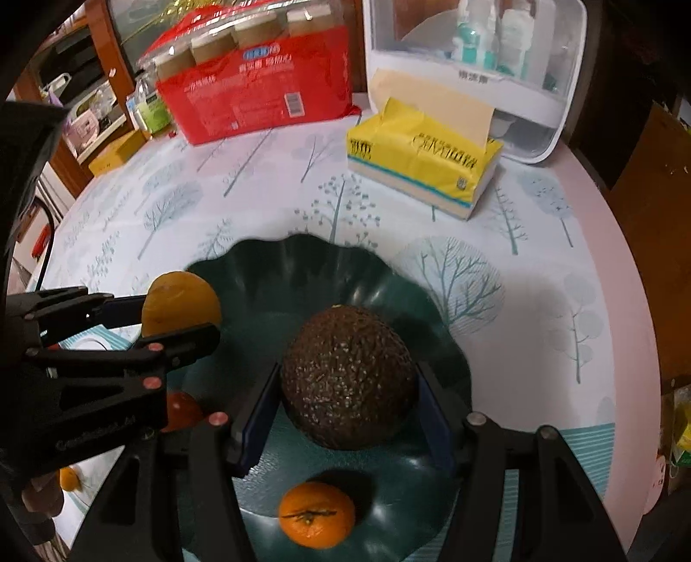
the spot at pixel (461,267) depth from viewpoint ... 18.9 cm
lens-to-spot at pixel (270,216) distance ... 23.1 cm
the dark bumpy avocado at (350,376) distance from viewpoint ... 9.0 cm
